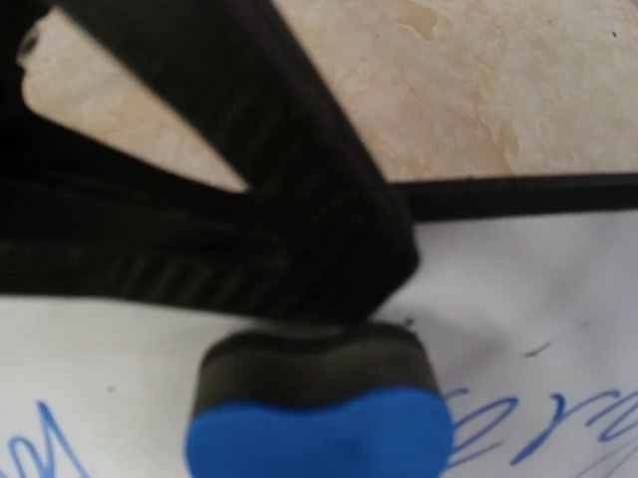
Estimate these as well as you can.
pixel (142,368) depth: 9cm
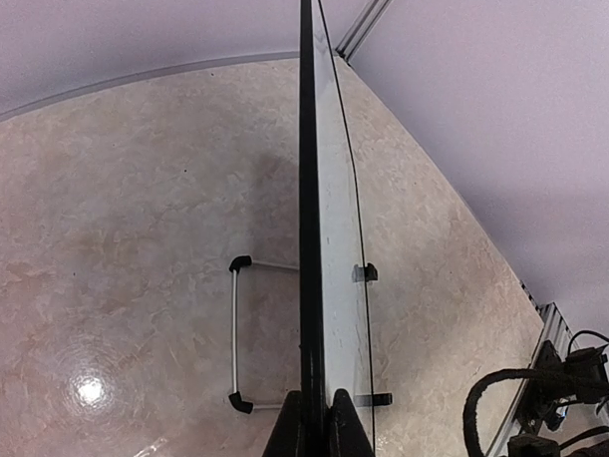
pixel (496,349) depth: 48cm
